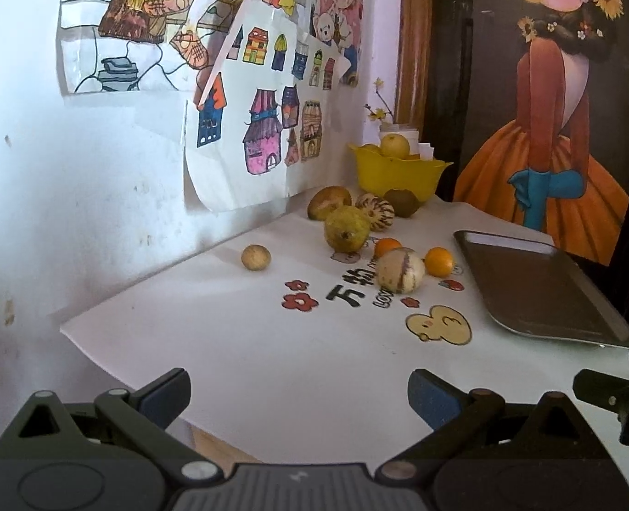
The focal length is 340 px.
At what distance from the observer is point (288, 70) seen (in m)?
0.41

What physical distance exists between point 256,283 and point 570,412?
273 millimetres

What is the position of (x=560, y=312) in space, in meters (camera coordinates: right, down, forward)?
(0.285, 0.058, 0.314)

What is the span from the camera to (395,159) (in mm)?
591

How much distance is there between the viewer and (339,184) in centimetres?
70.1

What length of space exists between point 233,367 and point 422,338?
0.15 metres

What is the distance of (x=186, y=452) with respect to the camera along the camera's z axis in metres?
0.06

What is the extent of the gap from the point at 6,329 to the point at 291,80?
0.43 meters

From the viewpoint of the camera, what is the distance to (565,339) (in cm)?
24.7

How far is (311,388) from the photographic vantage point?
19.7 centimetres

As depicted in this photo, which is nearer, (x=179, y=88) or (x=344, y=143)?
(x=179, y=88)

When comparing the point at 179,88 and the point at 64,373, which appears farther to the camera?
the point at 179,88

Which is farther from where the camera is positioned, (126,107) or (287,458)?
(126,107)

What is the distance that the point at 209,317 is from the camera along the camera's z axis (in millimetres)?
250

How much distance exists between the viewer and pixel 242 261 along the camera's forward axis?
1.077ft

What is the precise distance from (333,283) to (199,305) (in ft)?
0.42

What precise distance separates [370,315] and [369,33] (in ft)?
2.33

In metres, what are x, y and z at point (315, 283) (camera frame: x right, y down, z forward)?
(0.001, 0.027, 0.324)

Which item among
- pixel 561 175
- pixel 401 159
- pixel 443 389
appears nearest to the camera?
pixel 443 389

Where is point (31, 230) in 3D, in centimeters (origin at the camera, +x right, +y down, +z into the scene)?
(-19.7, -2.4, 17.8)

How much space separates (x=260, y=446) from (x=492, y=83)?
1.03m

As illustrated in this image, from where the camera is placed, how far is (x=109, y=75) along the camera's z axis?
20.3 centimetres

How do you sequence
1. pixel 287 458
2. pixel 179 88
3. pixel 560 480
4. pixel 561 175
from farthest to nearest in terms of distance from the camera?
pixel 561 175 > pixel 179 88 > pixel 287 458 > pixel 560 480
